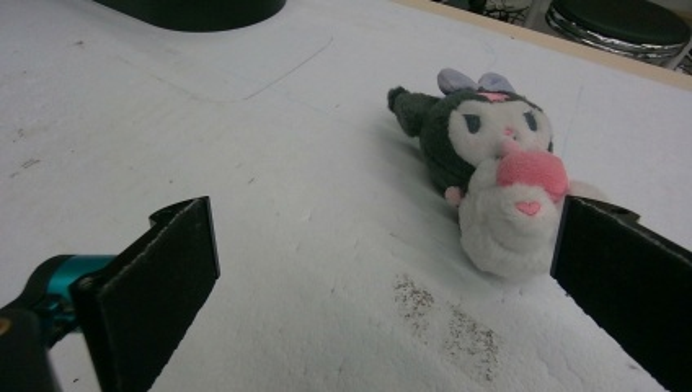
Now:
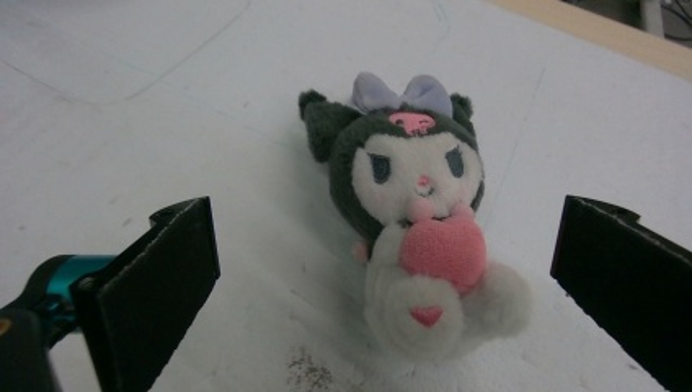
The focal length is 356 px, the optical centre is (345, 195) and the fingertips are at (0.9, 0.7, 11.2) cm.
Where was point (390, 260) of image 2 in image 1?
[488, 183]
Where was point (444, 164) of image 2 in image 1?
[523, 119]
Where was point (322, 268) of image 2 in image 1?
[414, 220]
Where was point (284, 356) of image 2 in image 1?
[391, 281]
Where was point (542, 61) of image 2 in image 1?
[579, 81]
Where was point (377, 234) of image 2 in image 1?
[471, 173]
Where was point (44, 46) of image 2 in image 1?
[179, 65]
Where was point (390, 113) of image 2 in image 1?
[473, 90]
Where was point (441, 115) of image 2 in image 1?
[512, 93]
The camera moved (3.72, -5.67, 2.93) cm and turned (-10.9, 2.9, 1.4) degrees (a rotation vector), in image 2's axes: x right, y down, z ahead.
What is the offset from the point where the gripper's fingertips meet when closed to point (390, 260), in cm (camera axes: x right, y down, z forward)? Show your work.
Match in image 1: (488, 183)
Lens distortion: small
Corrected for the turn = (488, 183) rotated by (10.9, -2.9, -1.4) degrees = (470, 111)
Parallax in y = 111 - 260 = -149 px
Pixels from centre = 111 - 195 = -84 px
Depth = (focal length * move down - pixels from centre * move ahead) / parallax = (356 * (-5.67) - (-84) * 2.93) / (-149) = (-2018.52 - (-246.12)) / (-149) = -1772.4 / (-149) = 11.9 cm
Right of the camera = (x - centre x) * depth / focal length = (390 - 345) * 11.9 / 356 = 1.5 cm
Down from the camera = (y - centre y) * depth / focal length = (260 - 195) * 11.9 / 356 = 2.2 cm
From the fingertips = (right, down, depth) - fingertips = (1.5, 2.2, 11.9) - (0.9, 0.7, 11.2) = (0.6, 1.5, 0.7) cm
Between the fingers? maybe
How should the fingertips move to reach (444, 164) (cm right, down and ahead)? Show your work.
Match in image 1: (523, 119)
Lens distortion: small
Corrected for the turn = (523, 119) rotated by (10.9, -2.9, -1.4) degrees = (508, 43)
Parallax in y = 43 - 164 = -121 px
Pixels from centre = 43 - 195 = -152 px
Depth = (focal length * move down - pixels from centre * move ahead) / parallax = (356 * (-5.67) - (-152) * 2.93) / (-121) = (-2018.52 - (-445.36)) / (-121) = -1573.16 / (-121) = 13.0 cm
Right of the camera = (x - centre x) * depth / focal length = (444 - 345) * 13.0 / 356 = 3.6 cm
Down from the camera = (y - centre y) * depth / focal length = (164 - 195) * 13.0 / 356 = -1.1 cm
From the fingertips = (right, down, depth) - fingertips = (3.6, -1.1, 13.0) - (0.9, 0.7, 11.2) = (2.7, -1.8, 1.8) cm
Between the fingers? no
